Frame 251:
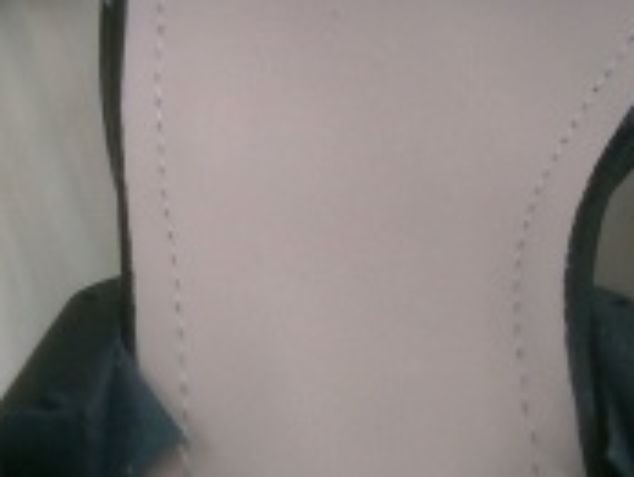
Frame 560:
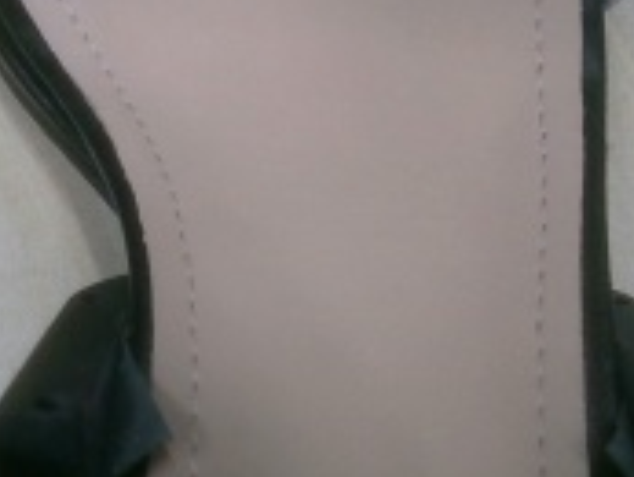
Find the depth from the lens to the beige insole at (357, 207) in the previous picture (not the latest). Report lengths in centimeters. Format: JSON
{"result_cm": 8.6}
